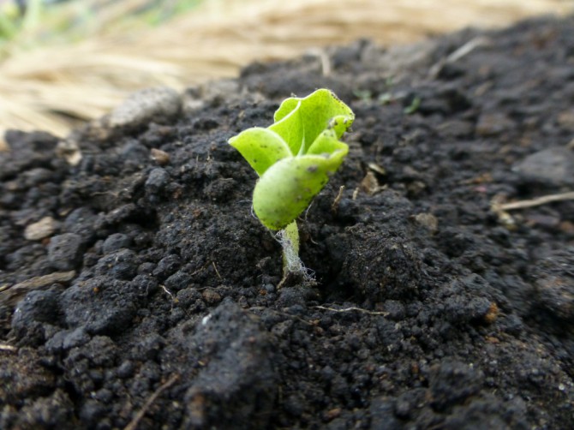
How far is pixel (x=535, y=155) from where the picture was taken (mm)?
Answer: 251
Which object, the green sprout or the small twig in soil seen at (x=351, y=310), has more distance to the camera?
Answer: small twig in soil
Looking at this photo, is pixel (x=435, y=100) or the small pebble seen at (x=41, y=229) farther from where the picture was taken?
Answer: pixel (x=435, y=100)
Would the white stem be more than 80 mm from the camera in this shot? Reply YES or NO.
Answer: YES
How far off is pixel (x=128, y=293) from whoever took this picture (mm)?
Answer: 181
